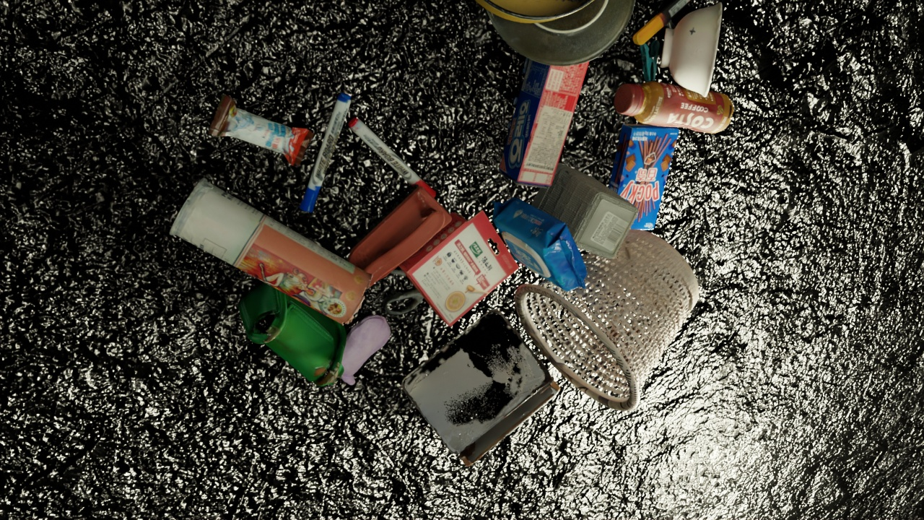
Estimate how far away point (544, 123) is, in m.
0.807
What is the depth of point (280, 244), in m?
0.708
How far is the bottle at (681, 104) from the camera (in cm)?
91.5
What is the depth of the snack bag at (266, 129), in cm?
73.2
